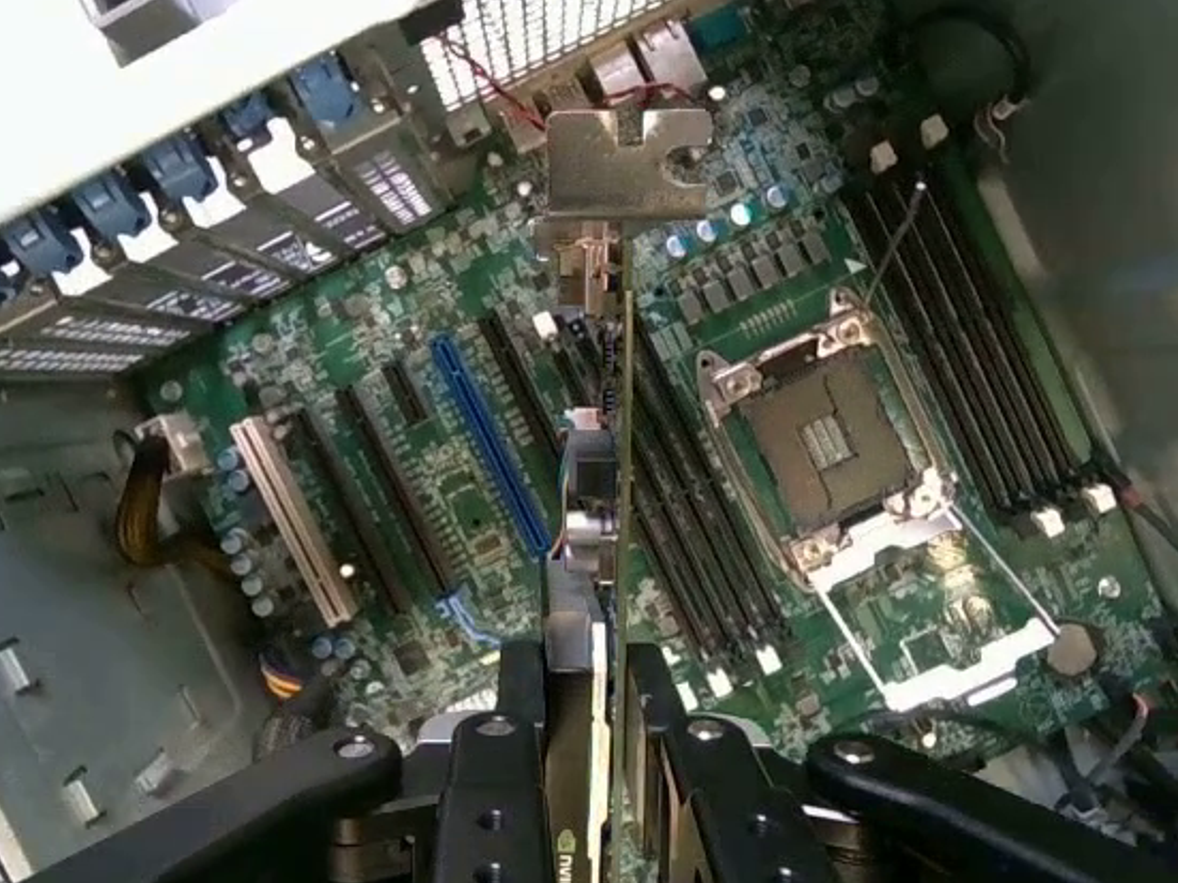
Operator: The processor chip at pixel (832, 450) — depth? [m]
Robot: ~0.320 m.
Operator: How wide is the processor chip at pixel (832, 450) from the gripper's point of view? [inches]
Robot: ~1.9 in.
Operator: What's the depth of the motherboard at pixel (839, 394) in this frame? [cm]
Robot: ~31.8 cm.
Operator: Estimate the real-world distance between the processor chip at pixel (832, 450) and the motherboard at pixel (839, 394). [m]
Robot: ~0.021 m.
